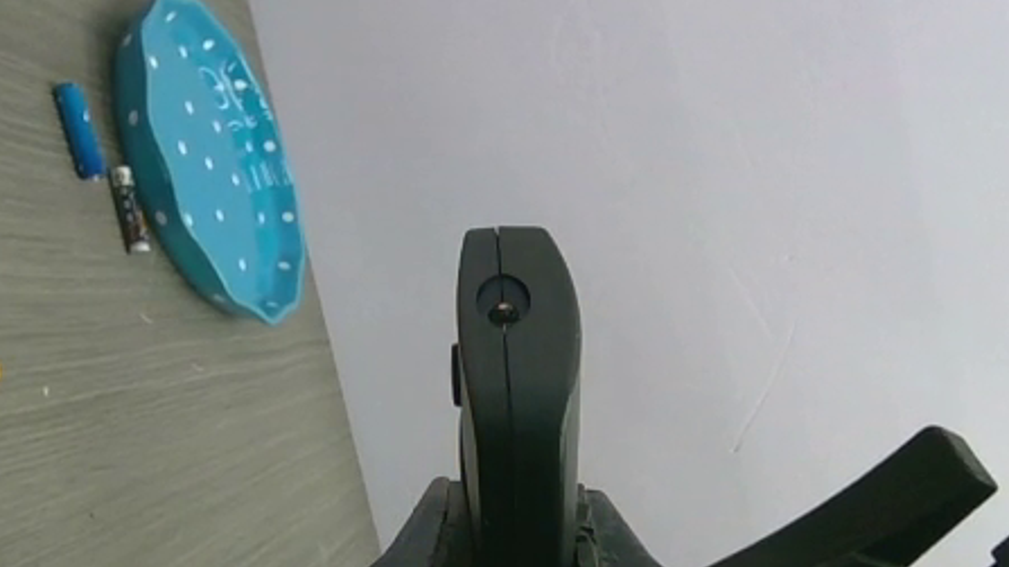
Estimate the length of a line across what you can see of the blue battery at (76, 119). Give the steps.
Real size ≈ 4.3 cm
Edges: (66, 82), (93, 178)
Size in pixels = sqrt((93 - 66)^2 + (178 - 82)^2) = 100 px
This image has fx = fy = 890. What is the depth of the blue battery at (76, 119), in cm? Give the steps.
Depth = focal length * real size / size in pixels = 890 * 4.3 / 100 = 38.3 cm
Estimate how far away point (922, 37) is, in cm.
71.8
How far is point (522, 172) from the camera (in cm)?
73.9
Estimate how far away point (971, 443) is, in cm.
73.9
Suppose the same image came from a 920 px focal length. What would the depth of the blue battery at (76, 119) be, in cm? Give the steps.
Depth = focal length * real size / size in pixels = 920 * 4.3 / 100 = 39.6 cm
